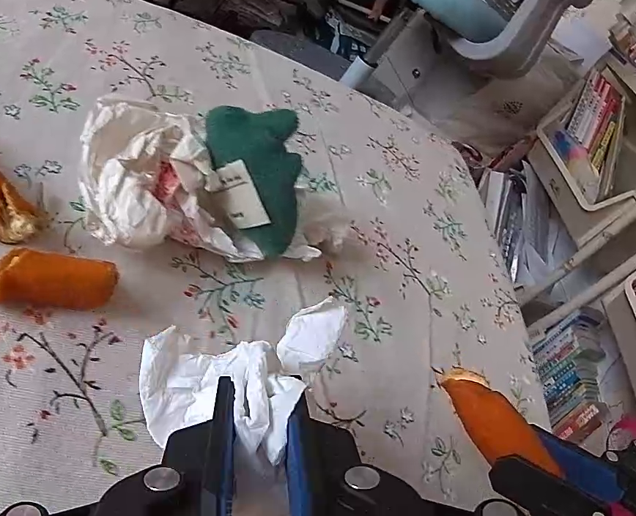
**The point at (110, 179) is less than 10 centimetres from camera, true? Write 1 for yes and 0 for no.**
0

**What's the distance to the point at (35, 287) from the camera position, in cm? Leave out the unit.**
13.7

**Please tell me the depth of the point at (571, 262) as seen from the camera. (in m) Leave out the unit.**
0.796

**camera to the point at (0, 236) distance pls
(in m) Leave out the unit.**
0.147

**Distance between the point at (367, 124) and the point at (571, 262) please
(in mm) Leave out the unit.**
633

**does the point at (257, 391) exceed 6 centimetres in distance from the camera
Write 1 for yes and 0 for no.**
1

